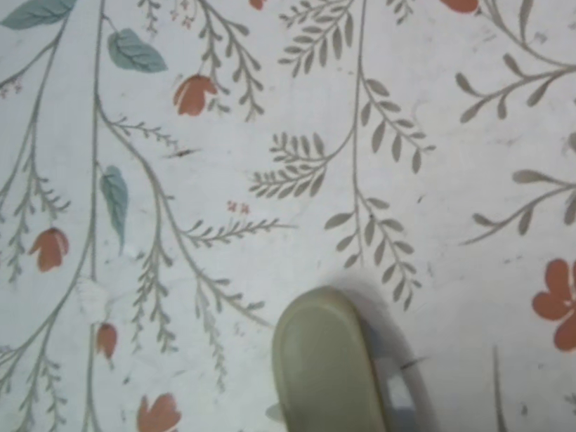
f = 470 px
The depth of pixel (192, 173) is 14.5 centimetres.
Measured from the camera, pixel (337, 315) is 11.1 centimetres away.
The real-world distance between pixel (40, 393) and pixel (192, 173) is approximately 6.6 centimetres.
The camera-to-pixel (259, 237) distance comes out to 13.2 centimetres.
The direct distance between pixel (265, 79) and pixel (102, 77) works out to 5.4 centimetres.
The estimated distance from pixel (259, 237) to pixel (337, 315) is 3.2 centimetres.
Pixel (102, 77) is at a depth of 16.7 centimetres.
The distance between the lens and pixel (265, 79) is 14.2 centimetres.
